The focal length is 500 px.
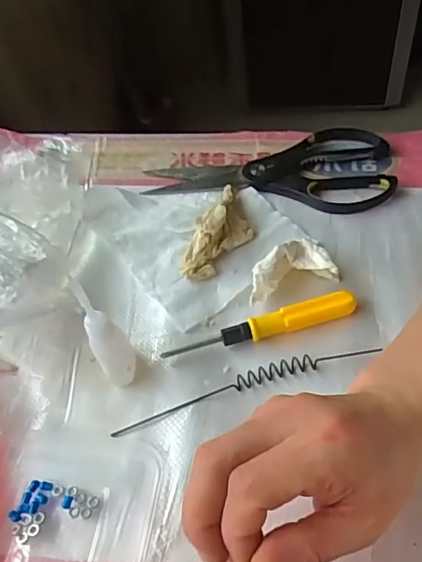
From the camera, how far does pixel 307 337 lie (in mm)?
361

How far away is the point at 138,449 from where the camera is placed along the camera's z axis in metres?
0.324

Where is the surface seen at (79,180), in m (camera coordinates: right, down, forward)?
(-0.123, -0.091, 0.500)

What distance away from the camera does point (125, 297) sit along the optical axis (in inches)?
16.12

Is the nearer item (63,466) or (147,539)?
(147,539)

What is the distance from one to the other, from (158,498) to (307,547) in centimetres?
13.0

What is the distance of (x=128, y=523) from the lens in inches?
11.70

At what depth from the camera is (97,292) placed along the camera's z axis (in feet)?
1.353

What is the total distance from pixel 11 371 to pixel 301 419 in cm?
25.5

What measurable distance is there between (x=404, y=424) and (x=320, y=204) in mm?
240

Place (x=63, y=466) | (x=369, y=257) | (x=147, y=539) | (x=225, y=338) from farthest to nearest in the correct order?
1. (x=369, y=257)
2. (x=225, y=338)
3. (x=63, y=466)
4. (x=147, y=539)

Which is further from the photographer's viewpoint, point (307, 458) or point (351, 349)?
point (351, 349)

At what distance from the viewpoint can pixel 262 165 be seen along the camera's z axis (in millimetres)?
472

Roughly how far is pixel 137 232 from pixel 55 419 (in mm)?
173

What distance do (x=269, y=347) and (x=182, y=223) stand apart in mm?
143

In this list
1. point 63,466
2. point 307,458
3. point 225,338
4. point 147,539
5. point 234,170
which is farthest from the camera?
point 234,170

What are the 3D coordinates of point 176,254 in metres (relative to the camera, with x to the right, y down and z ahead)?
(-0.028, -0.020, 0.428)

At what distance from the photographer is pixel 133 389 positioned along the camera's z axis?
360mm

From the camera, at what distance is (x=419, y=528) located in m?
0.270

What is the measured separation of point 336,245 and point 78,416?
24.0 centimetres

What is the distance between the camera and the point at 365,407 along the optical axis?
0.233 m

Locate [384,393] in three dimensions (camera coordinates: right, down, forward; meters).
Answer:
(0.094, 0.062, 0.263)
